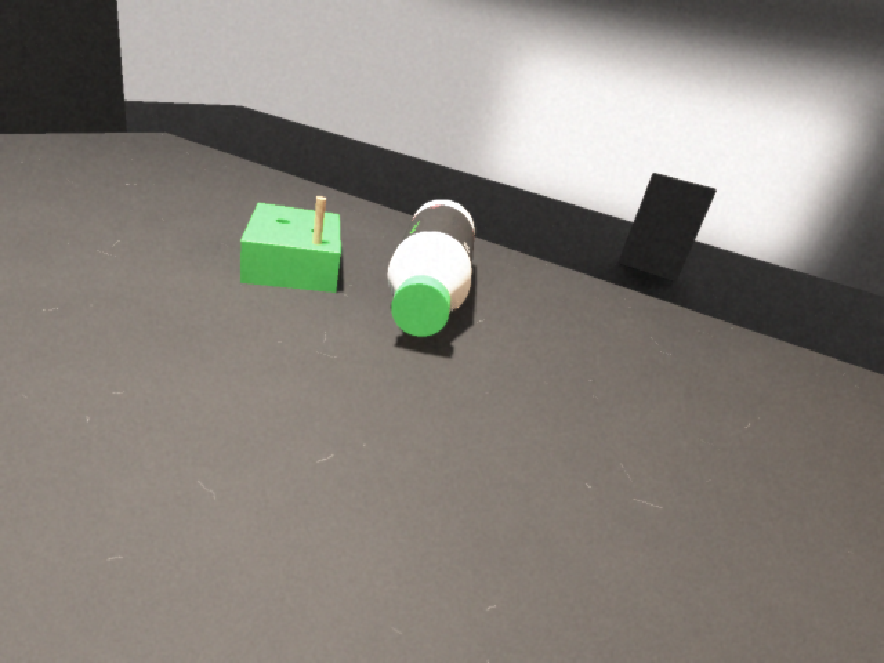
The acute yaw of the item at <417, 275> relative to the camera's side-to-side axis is 85°.
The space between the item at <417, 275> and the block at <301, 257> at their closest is 3.1 cm.
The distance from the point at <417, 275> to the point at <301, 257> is 8.2 cm.
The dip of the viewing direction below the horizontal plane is 27°.
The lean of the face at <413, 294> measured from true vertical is 0°.
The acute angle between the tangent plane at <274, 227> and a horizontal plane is 2°.
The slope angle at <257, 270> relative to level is 90°.
